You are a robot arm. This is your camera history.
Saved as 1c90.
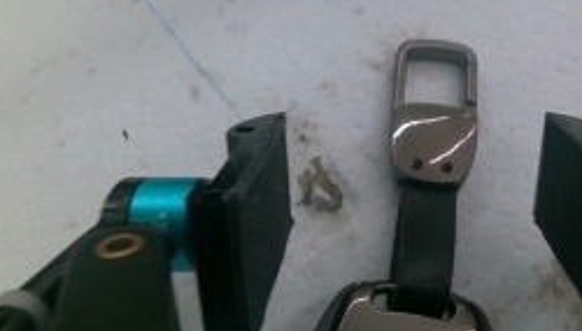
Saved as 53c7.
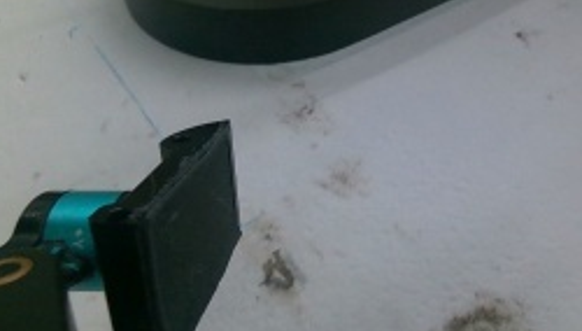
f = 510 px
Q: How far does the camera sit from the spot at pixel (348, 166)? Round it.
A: approx. 8 in
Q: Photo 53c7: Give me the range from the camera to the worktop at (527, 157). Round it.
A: approx. 8 in
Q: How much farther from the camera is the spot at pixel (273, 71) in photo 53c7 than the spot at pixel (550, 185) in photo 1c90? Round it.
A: 6 in
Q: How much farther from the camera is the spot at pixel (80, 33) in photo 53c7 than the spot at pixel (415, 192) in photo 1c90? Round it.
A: 6 in
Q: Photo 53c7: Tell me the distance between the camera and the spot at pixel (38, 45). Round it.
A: approx. 10 in
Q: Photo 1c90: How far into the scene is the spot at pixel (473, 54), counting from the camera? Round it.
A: approx. 5 in
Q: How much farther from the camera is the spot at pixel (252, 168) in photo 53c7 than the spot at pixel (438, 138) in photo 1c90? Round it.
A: 3 in
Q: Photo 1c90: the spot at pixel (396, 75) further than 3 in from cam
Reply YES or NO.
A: YES
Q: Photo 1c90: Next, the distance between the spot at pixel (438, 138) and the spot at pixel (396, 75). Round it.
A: approx. 1 in
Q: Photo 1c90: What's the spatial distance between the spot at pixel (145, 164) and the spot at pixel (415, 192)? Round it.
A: approx. 3 in
